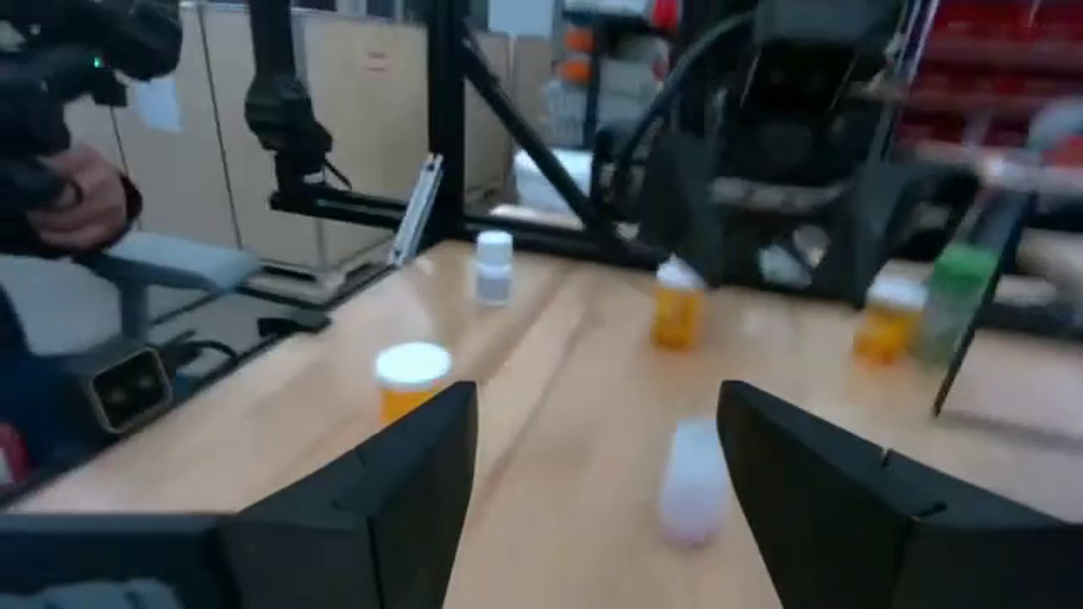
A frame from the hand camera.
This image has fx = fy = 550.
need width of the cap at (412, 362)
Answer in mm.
Something like 42 mm.

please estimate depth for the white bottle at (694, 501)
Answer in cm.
Approximately 28.5 cm.

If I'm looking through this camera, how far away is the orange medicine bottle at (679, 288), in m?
The depth is 0.467 m.

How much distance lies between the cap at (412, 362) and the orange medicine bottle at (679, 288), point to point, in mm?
Approximately 247 mm.

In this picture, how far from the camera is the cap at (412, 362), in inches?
The cap at (412, 362) sits about 12.6 in away.

